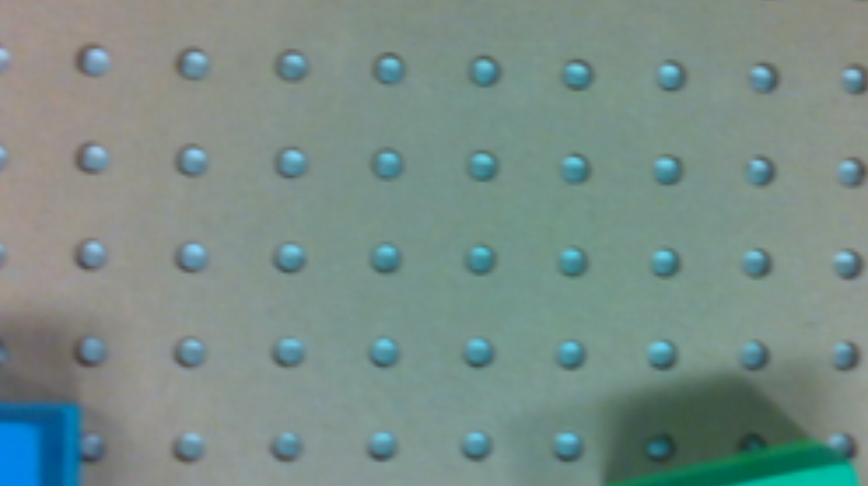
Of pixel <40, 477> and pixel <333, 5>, pixel <333, 5> is lower.
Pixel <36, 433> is 2.9 cm above the table.
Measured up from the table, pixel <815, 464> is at 2.8 cm.
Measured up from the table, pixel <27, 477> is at 3.0 cm.
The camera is 28.9 cm above the table.
